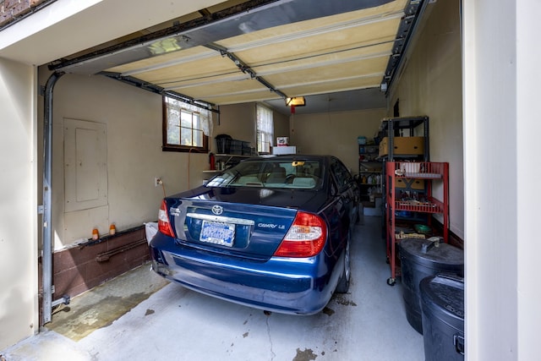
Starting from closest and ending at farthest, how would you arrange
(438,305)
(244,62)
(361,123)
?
1. (438,305)
2. (244,62)
3. (361,123)

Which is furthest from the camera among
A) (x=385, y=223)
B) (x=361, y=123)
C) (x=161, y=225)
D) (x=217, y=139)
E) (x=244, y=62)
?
(x=361, y=123)

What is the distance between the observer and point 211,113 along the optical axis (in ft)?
14.2

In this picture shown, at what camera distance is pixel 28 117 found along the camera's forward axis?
1748mm

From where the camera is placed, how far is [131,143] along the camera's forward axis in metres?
2.94

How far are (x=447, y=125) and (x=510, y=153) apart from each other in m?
1.83

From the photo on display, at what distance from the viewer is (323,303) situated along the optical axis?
1.47 metres

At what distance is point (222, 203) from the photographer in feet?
5.44

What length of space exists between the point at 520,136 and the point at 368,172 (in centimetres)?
772

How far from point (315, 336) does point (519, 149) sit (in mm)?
1699

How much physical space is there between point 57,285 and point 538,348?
3.17 metres

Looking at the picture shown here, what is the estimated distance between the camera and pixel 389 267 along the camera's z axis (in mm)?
2824

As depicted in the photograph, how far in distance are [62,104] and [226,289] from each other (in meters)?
2.39

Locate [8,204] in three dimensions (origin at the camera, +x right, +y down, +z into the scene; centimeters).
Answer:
(-188, 17, 164)

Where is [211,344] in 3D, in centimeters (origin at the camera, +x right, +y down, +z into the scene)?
(-42, 118, 166)

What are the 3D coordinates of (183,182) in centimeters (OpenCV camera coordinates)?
(-144, 3, 378)

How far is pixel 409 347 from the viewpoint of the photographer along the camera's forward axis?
158 centimetres

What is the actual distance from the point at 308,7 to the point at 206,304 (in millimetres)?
2391

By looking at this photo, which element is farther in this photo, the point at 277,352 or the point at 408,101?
the point at 408,101

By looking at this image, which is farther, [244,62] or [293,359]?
[244,62]

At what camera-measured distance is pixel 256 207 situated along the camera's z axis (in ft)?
5.12

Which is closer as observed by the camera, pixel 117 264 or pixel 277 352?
pixel 277 352

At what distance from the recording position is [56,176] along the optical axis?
2.21m
